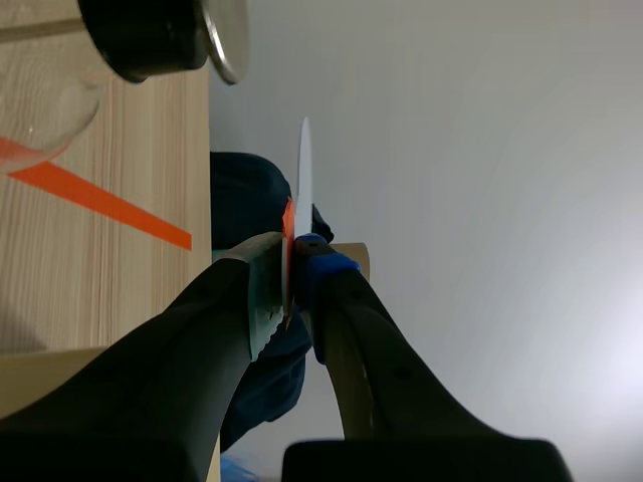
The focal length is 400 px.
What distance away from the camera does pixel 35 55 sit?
0.398 feet

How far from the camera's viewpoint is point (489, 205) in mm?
995

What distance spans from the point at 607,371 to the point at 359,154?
123.1 cm

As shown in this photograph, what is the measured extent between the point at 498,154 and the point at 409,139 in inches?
8.67

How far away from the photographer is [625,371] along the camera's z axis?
137.8 cm

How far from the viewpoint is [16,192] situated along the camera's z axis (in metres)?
0.224

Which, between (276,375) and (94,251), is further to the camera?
(276,375)

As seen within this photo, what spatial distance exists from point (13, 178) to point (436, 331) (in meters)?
1.229

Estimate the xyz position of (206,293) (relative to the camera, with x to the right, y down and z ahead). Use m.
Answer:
(-0.027, 0.012, 0.087)

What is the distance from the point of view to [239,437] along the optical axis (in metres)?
0.591

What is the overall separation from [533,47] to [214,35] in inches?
34.79

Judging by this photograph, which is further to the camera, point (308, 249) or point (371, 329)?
point (308, 249)

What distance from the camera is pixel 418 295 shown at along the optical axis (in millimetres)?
1178

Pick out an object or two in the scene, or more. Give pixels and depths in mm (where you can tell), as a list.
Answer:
- paddle (303, 176)
- cap (228, 38): 123 mm

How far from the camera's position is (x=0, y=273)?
0.210 metres

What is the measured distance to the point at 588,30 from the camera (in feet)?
2.563

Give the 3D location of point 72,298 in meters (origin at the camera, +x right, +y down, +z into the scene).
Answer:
(-0.170, 0.040, 0.259)

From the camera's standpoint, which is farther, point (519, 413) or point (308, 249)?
point (519, 413)
